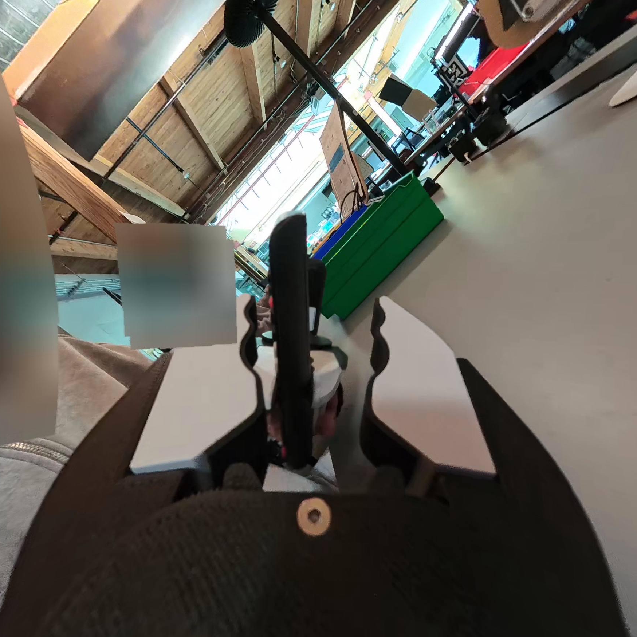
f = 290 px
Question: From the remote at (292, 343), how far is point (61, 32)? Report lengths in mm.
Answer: distance from the remote at (292, 343) to point (61, 32) is roughly 2926 mm

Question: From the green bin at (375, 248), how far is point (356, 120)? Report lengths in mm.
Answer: distance from the green bin at (375, 248) to point (356, 120) is roughly 1453 mm

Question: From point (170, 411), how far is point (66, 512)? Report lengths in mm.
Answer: distance from point (170, 411) to point (66, 512) is roughly 25 mm

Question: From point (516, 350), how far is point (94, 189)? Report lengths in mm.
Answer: distance from point (516, 350) to point (94, 189) is roughly 2455 mm

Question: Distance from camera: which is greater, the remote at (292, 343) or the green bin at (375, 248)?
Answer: Depth comparison of the remote at (292, 343) and the green bin at (375, 248): the farther is the green bin.

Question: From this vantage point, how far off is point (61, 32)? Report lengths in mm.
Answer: The z-distance from the camera to point (61, 32) is 1805 mm.

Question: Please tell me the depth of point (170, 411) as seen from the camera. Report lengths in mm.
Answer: The range from the camera to point (170, 411) is 73 mm.

